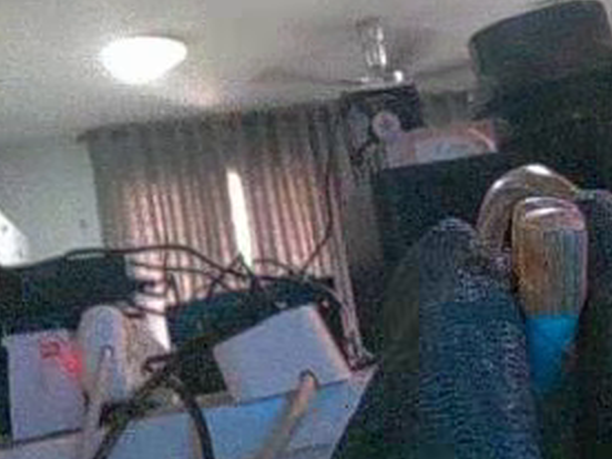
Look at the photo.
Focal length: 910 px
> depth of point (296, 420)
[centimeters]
51 cm.
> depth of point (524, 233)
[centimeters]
8 cm.
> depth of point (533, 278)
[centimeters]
8 cm.
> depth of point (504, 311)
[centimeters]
7 cm.
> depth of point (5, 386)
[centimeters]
57 cm.
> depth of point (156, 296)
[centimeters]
62 cm.
